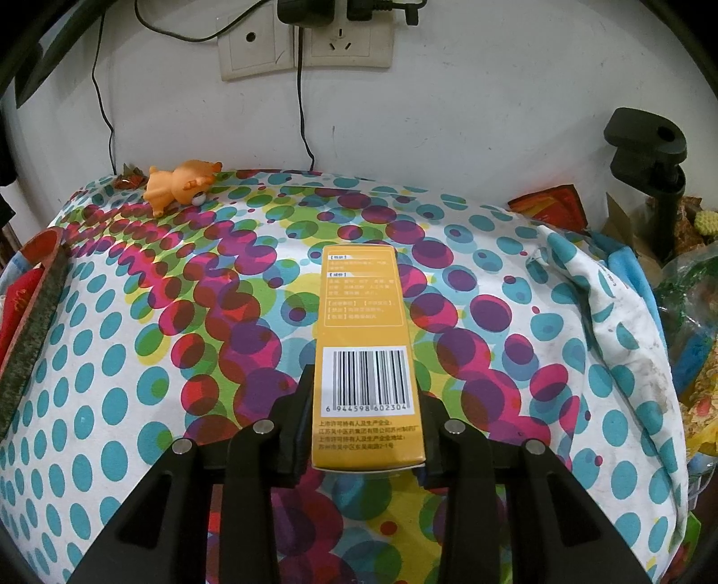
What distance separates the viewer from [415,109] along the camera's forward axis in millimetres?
196

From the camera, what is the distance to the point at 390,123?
8.35 inches

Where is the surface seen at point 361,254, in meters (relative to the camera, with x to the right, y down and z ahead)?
(0.001, -0.020, 0.110)

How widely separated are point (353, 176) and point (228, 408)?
240 mm

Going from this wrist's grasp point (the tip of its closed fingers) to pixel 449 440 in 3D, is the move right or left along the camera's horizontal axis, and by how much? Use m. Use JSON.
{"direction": "right", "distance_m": 0.025}

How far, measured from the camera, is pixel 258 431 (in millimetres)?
74

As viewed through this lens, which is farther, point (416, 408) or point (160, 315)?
point (160, 315)

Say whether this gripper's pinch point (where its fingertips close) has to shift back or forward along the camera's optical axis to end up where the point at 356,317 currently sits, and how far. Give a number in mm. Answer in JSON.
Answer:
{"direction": "back", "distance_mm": 38}

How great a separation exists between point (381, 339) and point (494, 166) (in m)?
0.228

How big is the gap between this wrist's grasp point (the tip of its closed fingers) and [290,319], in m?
0.054

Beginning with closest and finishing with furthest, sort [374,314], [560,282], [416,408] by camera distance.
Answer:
[416,408], [374,314], [560,282]

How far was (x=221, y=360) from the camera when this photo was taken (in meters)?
0.135

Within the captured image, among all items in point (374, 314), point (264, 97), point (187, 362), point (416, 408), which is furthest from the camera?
point (264, 97)

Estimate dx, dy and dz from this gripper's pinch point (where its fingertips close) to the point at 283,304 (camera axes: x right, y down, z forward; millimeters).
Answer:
(-45, -37, 30)

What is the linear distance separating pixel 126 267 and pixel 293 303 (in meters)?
0.173

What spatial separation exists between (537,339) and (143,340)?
0.250 meters

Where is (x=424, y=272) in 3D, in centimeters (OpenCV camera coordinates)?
(4.4, -2.2, 17.8)

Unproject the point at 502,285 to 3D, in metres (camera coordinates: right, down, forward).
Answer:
(0.099, -0.013, 0.172)

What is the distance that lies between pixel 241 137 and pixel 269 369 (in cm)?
26.0

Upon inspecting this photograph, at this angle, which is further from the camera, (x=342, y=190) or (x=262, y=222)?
(x=342, y=190)

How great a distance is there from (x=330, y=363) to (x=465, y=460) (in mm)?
48

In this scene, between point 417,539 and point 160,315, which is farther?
point 160,315

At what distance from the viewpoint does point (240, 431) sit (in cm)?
7.3

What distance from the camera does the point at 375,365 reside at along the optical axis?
81mm

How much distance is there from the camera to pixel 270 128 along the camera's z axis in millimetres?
235

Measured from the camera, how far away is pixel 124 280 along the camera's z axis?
171 mm

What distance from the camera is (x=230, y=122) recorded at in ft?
0.762
